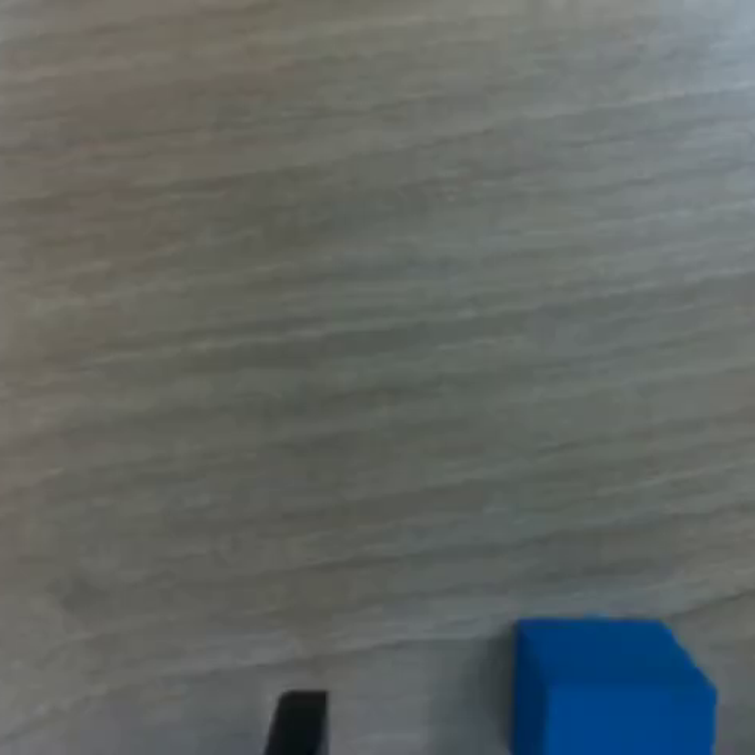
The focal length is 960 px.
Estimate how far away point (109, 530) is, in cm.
16.0
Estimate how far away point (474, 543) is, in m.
0.164
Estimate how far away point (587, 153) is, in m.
0.156
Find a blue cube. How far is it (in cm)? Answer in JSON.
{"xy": [604, 685], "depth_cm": 14.2}
